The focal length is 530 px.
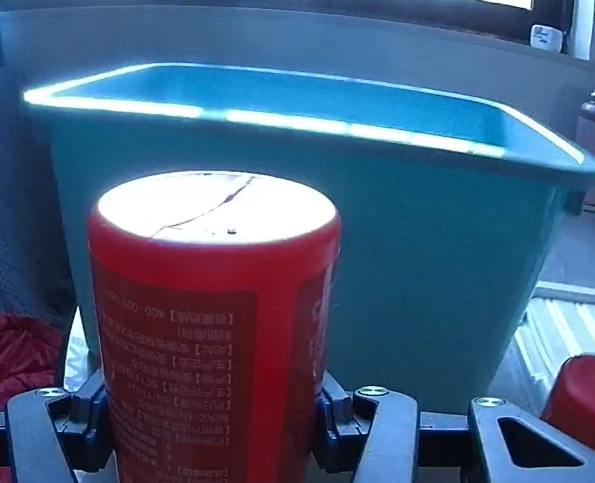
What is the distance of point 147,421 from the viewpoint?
0.095 metres

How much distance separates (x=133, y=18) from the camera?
0.890 meters

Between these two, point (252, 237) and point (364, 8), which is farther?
point (364, 8)

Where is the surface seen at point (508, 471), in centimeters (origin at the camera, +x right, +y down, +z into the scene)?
(3.3, 3.5, 7.3)

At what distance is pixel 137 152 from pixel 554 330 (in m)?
0.361

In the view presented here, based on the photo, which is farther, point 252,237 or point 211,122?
point 211,122

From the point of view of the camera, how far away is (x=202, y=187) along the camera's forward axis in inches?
4.17

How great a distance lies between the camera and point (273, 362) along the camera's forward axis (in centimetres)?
9.3

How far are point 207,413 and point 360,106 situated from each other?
37.3 centimetres

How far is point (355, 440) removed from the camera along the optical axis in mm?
101

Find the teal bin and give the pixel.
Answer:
(403, 239)

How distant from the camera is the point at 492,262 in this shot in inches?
10.17

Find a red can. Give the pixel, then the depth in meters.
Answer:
[214,339], 0.087 meters

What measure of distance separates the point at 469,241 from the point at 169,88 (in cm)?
29.5

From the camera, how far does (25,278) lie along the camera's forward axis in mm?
773

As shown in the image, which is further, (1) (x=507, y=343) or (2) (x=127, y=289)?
(1) (x=507, y=343)

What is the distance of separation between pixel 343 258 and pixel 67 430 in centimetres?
19.0

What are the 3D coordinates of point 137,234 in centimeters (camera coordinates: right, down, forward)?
(-2.6, -0.1, 8.4)

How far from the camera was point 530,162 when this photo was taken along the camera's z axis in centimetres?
22.4
